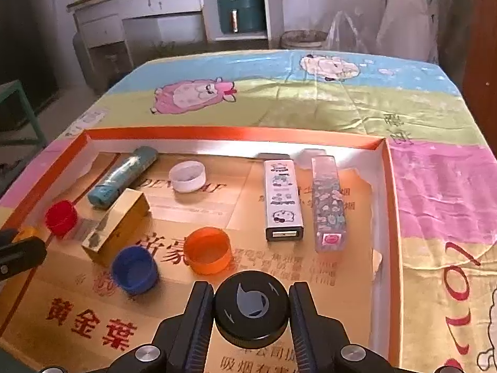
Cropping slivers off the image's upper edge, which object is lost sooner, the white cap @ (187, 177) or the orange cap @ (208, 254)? The white cap
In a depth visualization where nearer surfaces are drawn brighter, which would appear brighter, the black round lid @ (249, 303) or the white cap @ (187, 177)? The black round lid
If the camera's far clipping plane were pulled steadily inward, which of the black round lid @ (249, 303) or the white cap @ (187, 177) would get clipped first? The white cap
